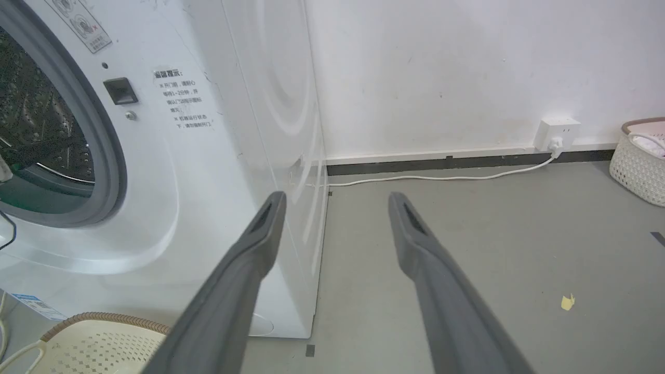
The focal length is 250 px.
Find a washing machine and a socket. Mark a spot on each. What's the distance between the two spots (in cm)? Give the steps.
Washing machine: pixel (164, 81), depth ~ 19.0 cm
Socket: pixel (562, 128), depth ~ 70.3 cm
Difference across the image ~ 79.5 cm
Depth difference = 70.3 - 19.0 = 51.3 cm
Straight-line distance = sqrt(difference across the image**2 + depth difference**2) = sqrt(79.5**2 + 51.3**2) = 94.6 cm
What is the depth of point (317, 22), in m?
0.610
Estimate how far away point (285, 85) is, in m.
0.377
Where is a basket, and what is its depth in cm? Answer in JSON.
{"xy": [97, 343], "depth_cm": 44.4}
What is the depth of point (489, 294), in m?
0.512
